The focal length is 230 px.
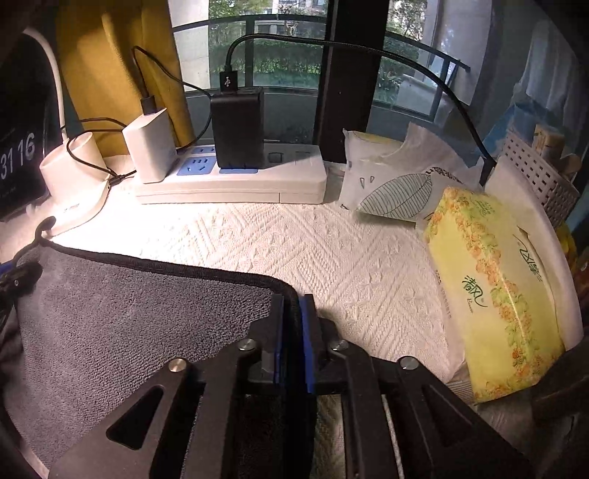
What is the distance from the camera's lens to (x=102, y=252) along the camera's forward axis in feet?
0.469

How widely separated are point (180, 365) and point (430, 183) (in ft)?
0.682

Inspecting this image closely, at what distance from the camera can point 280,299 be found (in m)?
0.118

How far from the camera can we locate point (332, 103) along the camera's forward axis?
27.1cm

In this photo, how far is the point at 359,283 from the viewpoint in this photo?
0.151m

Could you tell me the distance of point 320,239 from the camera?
176 mm

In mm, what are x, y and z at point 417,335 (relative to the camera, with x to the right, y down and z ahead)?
(83, 62, 124)

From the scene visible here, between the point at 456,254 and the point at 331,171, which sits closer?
the point at 456,254

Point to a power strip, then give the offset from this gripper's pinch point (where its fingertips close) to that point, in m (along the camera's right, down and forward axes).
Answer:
[228, 181], offset (-0.054, -0.087, 0.054)

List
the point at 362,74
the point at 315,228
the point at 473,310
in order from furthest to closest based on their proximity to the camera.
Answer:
1. the point at 362,74
2. the point at 315,228
3. the point at 473,310

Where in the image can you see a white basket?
(541, 173)

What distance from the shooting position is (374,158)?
0.194 metres

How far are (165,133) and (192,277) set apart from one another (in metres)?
0.132

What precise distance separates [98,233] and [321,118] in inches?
12.39

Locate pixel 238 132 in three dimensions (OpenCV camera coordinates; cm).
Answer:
(-4.2, -8.6, 16.2)

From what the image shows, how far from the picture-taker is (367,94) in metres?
0.252

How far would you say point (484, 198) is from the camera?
10.2cm

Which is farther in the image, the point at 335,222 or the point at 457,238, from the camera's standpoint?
the point at 335,222

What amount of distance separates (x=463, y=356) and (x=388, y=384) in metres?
0.075
